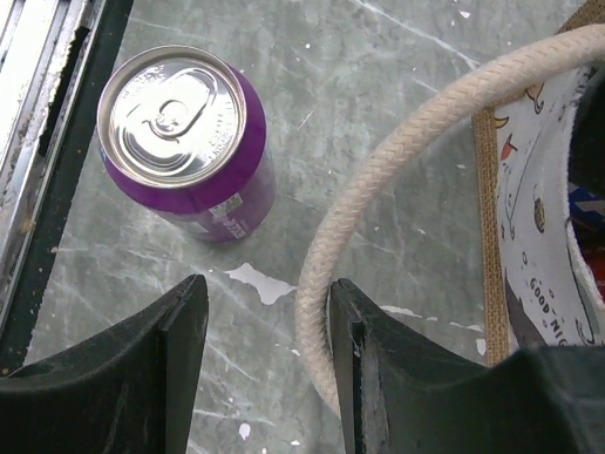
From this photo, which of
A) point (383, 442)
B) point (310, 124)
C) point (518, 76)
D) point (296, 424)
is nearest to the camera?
point (383, 442)

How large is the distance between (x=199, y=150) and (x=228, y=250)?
116 mm

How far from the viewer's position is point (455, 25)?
294 mm

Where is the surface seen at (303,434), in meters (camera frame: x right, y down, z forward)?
(0.000, 0.115, 0.254)

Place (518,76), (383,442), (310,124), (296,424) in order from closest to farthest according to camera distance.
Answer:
(383,442) < (518,76) < (296,424) < (310,124)

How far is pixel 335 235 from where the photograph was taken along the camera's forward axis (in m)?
0.134

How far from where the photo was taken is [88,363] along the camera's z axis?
7.7 centimetres

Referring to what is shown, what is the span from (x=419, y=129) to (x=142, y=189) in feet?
0.321

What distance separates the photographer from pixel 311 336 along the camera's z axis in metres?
0.141

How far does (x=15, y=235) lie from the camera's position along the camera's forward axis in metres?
0.274

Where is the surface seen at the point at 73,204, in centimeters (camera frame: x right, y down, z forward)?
(-13.9, -1.4, 27.4)

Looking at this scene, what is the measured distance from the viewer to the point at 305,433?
0.254 m

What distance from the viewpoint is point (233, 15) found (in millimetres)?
294

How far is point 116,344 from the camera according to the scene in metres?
0.087

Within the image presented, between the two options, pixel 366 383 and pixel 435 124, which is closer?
pixel 366 383

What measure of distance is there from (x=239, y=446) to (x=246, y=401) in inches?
0.95

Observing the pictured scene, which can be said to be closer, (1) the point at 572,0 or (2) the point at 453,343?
(2) the point at 453,343

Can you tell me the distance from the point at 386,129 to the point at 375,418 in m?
0.227

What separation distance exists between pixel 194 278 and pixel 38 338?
0.177 m

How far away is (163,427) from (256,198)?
125 mm

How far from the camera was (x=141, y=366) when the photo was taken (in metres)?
0.081

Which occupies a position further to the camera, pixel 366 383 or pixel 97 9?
pixel 97 9

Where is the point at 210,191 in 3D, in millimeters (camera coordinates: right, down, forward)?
(-33, -13, 166)
